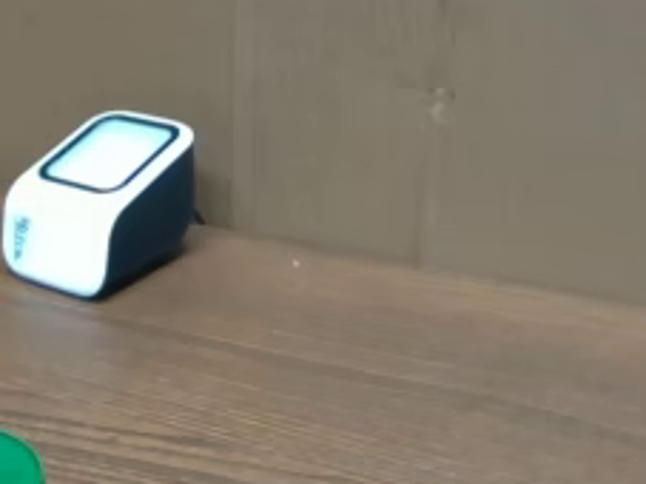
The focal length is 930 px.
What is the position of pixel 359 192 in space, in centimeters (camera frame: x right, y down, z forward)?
(2.5, -3.5, 65.7)

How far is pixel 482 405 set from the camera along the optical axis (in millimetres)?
487

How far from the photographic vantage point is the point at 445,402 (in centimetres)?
48.8

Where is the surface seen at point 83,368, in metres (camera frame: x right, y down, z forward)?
(-0.132, 0.070, 0.499)

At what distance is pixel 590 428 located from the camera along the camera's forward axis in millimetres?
472

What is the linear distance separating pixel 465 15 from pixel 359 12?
6.9 centimetres

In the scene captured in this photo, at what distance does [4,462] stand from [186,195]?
0.358 meters

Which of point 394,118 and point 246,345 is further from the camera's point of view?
point 394,118

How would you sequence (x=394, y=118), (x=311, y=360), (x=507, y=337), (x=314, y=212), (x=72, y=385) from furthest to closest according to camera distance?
(x=314, y=212) → (x=394, y=118) → (x=507, y=337) → (x=311, y=360) → (x=72, y=385)

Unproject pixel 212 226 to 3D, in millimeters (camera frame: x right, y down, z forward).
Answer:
(-87, -12, 710)

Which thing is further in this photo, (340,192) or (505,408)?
(340,192)

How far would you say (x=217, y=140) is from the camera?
68.6cm

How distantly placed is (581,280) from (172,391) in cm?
29.0

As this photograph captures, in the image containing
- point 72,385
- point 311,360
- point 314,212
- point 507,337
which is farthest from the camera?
point 314,212

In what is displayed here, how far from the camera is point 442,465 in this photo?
0.436m

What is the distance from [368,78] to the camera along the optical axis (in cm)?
62.7

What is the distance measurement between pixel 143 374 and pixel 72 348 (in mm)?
52

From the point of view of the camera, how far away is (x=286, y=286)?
61.1cm

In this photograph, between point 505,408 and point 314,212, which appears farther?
point 314,212

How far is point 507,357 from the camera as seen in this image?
0.534m

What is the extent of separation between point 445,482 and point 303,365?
0.400 ft

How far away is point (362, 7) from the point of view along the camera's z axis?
61.3 centimetres

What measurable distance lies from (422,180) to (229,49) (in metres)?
0.165
